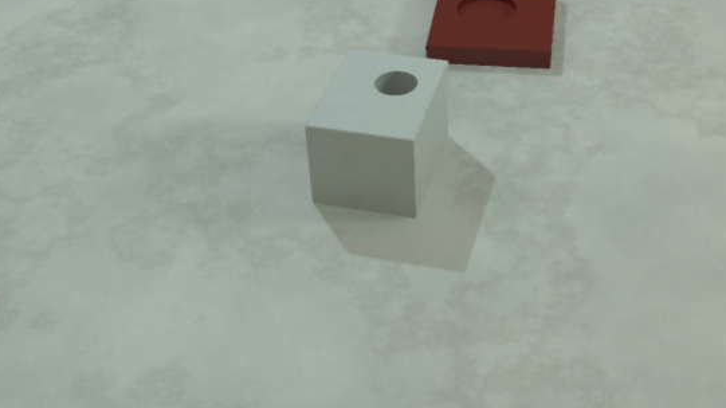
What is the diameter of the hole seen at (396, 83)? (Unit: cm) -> 1.9 cm
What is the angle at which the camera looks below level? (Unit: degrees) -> 40°
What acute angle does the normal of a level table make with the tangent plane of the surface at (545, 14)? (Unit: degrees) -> 90°
